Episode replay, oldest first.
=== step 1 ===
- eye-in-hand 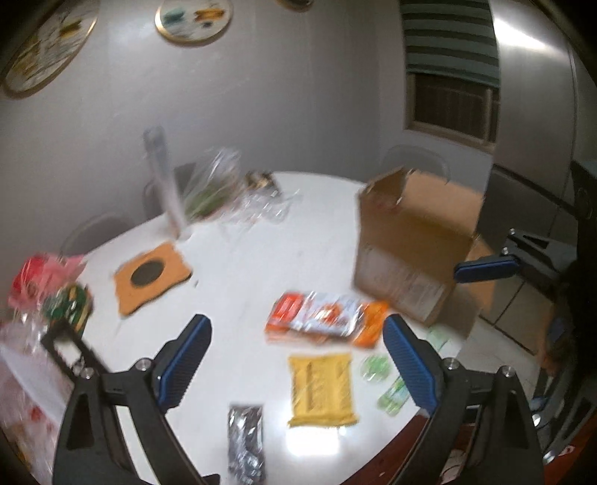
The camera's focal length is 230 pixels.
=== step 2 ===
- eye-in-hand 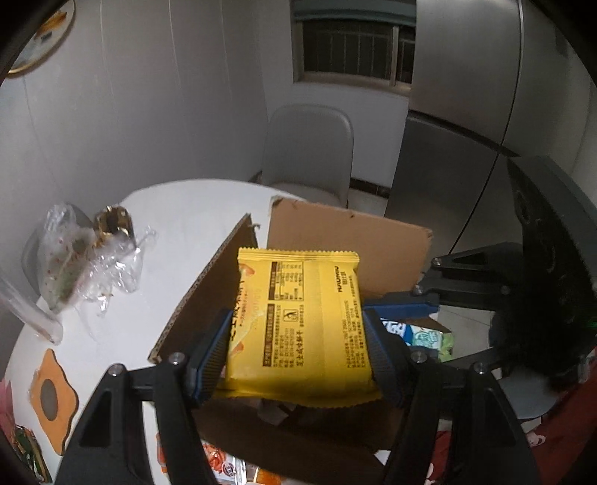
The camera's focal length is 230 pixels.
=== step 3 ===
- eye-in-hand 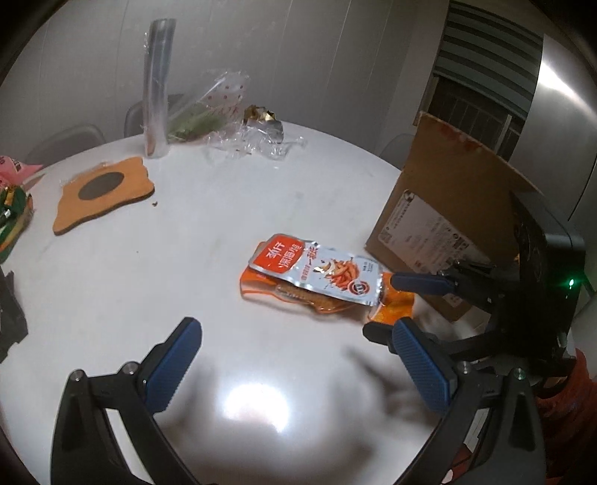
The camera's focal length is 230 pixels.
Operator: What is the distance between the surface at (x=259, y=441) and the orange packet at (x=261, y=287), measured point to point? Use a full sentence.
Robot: In the real scene, the surface at (x=259, y=441) and the orange packet at (x=261, y=287) are separated by 13 centimeters, point to point.
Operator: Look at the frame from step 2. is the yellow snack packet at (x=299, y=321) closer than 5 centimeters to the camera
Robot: no
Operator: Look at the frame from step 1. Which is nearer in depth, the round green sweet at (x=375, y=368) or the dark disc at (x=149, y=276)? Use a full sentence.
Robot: Comparing the round green sweet at (x=375, y=368) and the dark disc at (x=149, y=276), the smaller distance from the camera belongs to the round green sweet.
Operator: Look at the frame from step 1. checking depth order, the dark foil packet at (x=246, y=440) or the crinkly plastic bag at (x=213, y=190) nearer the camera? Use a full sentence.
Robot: For the dark foil packet at (x=246, y=440) versus the crinkly plastic bag at (x=213, y=190), closer to the camera is the dark foil packet.
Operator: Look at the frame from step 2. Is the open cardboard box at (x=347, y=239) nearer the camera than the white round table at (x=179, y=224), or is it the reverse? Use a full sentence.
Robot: In the comparison between the open cardboard box at (x=347, y=239) and the white round table at (x=179, y=224), the closer to the camera is the open cardboard box.
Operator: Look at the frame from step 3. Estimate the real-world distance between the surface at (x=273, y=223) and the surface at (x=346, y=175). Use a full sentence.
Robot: Measured point to point, the surface at (x=273, y=223) and the surface at (x=346, y=175) are 25 centimeters apart.
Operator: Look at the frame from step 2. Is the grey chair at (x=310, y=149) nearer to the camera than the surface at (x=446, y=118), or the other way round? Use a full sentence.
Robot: Of the surface at (x=446, y=118) and the grey chair at (x=310, y=149), nearest the camera position is the surface at (x=446, y=118).
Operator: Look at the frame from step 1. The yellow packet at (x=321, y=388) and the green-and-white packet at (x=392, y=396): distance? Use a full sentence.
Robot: The yellow packet at (x=321, y=388) and the green-and-white packet at (x=392, y=396) are 9 centimeters apart.
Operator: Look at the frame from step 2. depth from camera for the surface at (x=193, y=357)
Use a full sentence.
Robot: The camera is separated from the surface at (x=193, y=357) by 8 centimeters.
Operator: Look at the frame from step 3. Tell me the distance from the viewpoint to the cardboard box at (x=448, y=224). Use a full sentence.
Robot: The z-distance from the camera to the cardboard box at (x=448, y=224) is 19 centimeters.
